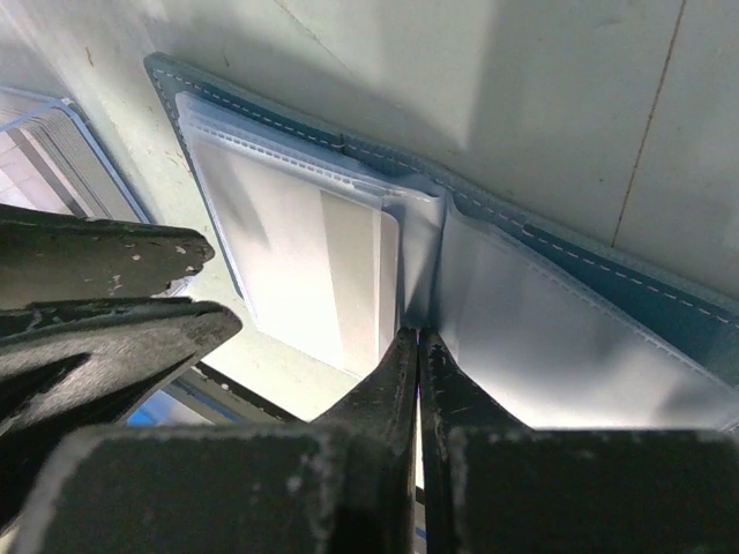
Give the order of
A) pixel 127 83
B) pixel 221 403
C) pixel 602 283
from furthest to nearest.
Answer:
pixel 221 403 → pixel 127 83 → pixel 602 283

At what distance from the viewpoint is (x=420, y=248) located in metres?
0.113

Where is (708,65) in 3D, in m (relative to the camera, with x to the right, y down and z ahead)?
(0.045, -0.028, 0.061)

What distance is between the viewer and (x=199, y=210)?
0.180 meters

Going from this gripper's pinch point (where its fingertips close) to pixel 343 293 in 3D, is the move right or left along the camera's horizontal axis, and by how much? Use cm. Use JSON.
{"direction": "left", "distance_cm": 2.2}

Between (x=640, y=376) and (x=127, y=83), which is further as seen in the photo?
(x=127, y=83)

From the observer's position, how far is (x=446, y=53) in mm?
83

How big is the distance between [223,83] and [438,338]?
0.268 ft

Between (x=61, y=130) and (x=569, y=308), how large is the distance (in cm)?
17.1

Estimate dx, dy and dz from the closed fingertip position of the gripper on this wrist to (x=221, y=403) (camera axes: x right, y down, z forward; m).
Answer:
(-0.126, 0.078, 0.240)

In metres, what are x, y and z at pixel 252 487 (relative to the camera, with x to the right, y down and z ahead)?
(-0.007, 0.014, 0.033)

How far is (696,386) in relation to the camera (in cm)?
9.4

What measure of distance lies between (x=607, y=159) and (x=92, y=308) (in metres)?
0.113

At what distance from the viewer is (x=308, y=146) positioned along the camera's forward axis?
113mm

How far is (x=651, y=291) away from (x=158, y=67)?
0.125m

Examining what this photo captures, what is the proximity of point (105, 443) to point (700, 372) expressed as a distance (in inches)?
3.94

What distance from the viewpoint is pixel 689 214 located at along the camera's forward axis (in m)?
0.076

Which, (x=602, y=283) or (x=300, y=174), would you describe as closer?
(x=602, y=283)

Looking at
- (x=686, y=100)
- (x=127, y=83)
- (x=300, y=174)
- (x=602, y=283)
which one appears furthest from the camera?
(x=127, y=83)

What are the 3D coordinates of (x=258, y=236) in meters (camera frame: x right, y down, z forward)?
(-0.030, -0.011, 0.142)

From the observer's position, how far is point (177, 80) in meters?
0.127

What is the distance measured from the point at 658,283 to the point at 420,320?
0.062 meters

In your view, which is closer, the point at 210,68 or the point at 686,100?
the point at 686,100

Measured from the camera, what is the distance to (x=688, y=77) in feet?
0.207

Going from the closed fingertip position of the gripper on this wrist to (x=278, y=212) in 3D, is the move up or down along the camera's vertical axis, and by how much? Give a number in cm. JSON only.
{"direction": "up", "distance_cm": 3.4}

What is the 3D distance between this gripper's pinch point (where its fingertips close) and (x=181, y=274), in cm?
7.4

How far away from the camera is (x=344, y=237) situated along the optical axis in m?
0.122
